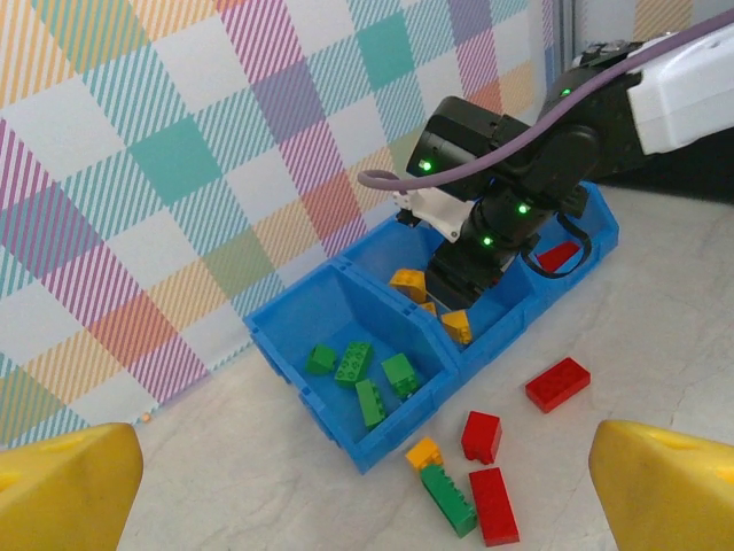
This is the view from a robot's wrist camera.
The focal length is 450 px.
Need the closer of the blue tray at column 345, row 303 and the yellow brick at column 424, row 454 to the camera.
yellow brick
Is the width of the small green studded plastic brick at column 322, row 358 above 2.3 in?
no
